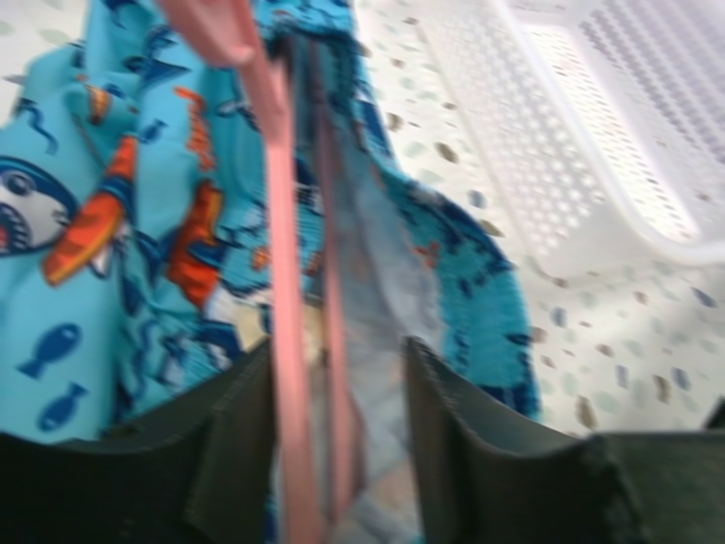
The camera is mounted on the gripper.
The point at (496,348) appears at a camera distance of 7.2 in.
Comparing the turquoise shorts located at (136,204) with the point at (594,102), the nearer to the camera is the turquoise shorts located at (136,204).
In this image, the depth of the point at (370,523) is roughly 7.4 in.
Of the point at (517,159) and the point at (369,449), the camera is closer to the point at (369,449).
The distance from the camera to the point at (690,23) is 15.3 in.
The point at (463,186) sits 13.2 in from the camera.
